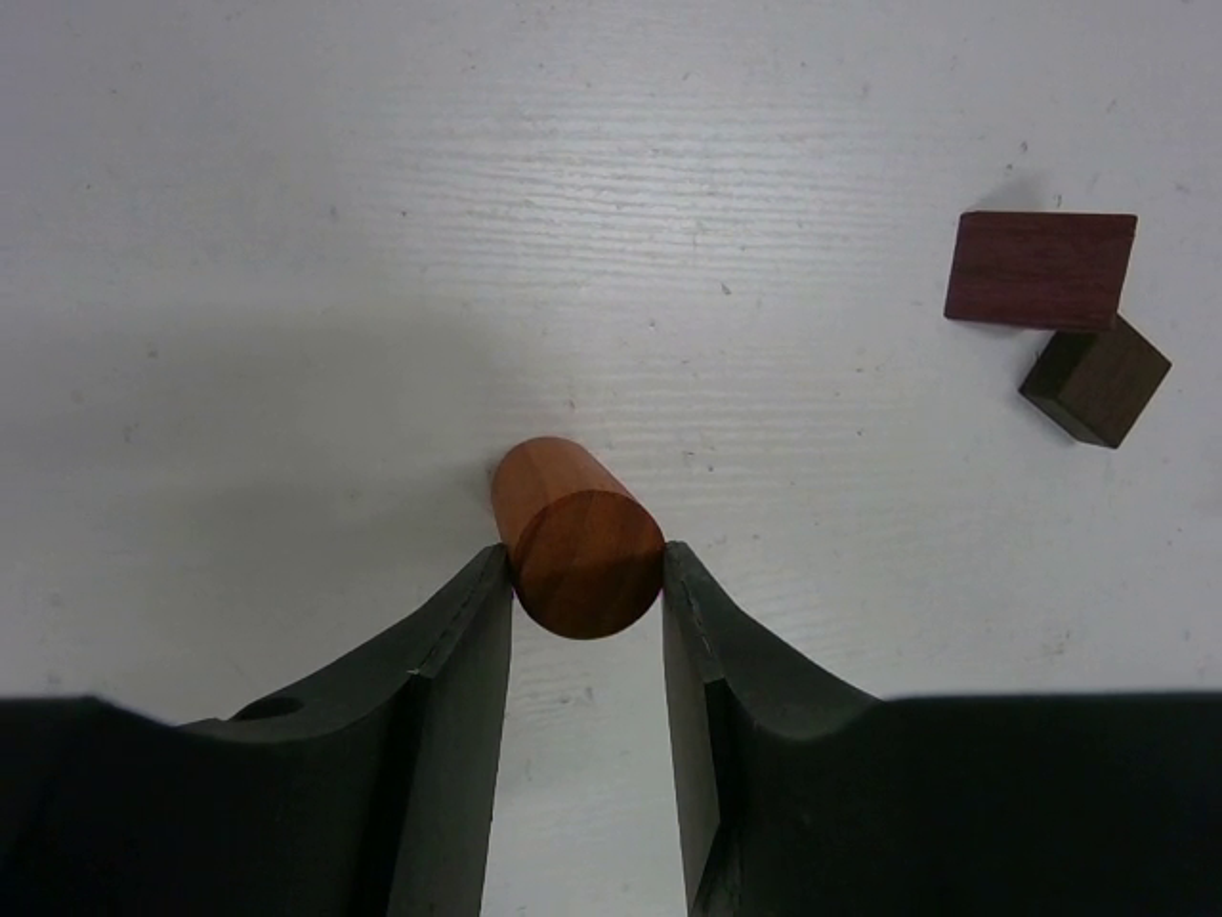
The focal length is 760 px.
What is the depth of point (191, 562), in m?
0.175
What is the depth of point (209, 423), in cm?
17.0
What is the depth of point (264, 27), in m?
0.157
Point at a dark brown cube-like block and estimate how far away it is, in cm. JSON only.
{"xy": [1028, 268], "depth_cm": 19.8}
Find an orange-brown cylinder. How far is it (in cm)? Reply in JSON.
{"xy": [579, 535], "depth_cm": 13.8}
